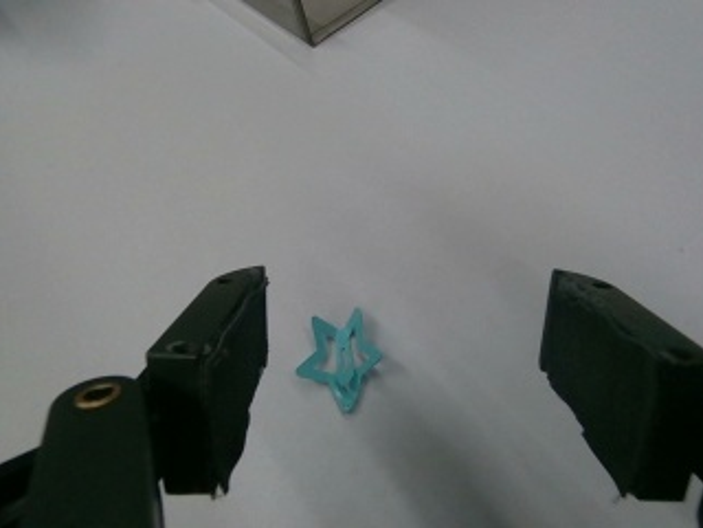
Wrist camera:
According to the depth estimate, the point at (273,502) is 12.5 centimeters from the camera.
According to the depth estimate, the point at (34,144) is 22.7 centimeters from the camera.
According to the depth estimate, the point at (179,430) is 6.7 centimeters from the camera.
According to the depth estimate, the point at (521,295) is 14.4 centimeters from the camera.
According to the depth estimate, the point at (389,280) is 15.5 centimeters from the camera.
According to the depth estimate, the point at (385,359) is 14.1 centimeters from the camera.
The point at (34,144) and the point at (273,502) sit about 20.4 centimeters from each other.
